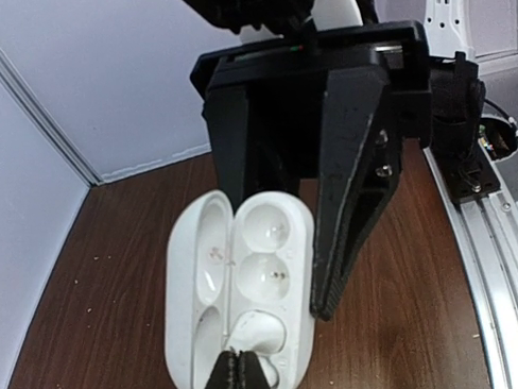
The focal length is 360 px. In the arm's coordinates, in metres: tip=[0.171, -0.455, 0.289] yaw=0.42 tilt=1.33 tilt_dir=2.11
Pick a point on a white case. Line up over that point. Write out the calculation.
White case: pixel (240, 270)
Going straight down, the gripper lands at: (238, 366)
Offset right in the picture: about 0.007 m
Offset up in the picture: about 0.024 m
Picture right, in the arm's axes = (cos(yaw), sin(yaw)) = (cos(0.42), sin(0.42)) = (0.913, 0.408)
Picture up, in the arm's axes = (-sin(yaw), cos(yaw)) = (-0.408, 0.913)
Move = offset right * picture right + offset up * picture up = 0.007 * (0.913, 0.408) + 0.024 * (-0.408, 0.913) = (-0.003, 0.025) m
Target = tip + move = (0.171, -0.455) + (-0.003, 0.025) = (0.168, -0.430) m
Distance to move = sqrt((-0.003)^2 + 0.025^2) = 0.025 m
Lined up before moving (within 0.02 m)? 0.025 >= 0.02, so no
